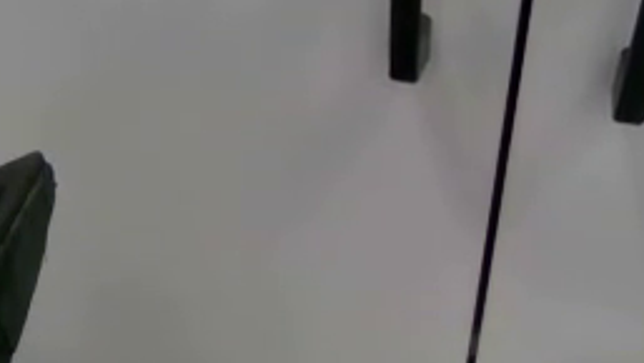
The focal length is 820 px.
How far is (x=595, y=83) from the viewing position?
298 mm

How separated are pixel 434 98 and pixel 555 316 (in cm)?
12.5

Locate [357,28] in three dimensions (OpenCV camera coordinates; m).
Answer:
(0.013, -0.058, 0.312)

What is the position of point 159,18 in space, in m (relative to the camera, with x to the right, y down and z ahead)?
(-0.067, -0.066, 0.336)

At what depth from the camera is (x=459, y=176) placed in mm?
342

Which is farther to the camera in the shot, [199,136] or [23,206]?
[199,136]

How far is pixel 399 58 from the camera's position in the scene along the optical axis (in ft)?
0.964

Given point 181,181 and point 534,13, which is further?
point 181,181

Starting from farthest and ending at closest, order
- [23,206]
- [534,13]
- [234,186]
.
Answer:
[234,186]
[534,13]
[23,206]

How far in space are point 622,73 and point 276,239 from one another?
0.183m

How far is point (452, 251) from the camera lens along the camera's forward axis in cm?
36.8

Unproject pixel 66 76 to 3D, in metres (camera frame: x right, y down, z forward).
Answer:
(-0.116, -0.047, 0.370)

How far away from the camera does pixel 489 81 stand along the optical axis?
12.18 inches

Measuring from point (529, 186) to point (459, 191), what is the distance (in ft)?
0.097

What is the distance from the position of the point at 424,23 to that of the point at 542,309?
6.11 inches

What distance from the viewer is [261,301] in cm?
42.8

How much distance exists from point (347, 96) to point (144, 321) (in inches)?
8.39

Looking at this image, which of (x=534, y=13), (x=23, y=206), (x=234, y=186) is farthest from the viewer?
(x=234, y=186)

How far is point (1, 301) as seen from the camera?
0.100 m

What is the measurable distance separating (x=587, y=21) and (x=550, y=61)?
2.0 cm

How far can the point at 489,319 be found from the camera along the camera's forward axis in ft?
1.267

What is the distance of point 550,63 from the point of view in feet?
0.976

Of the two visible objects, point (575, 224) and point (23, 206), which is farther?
point (575, 224)
